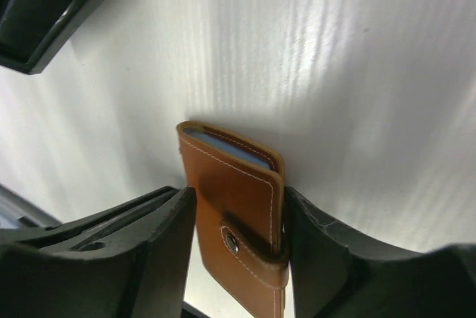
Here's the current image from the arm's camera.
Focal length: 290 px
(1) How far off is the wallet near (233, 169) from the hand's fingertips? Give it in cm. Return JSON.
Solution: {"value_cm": 2.2}
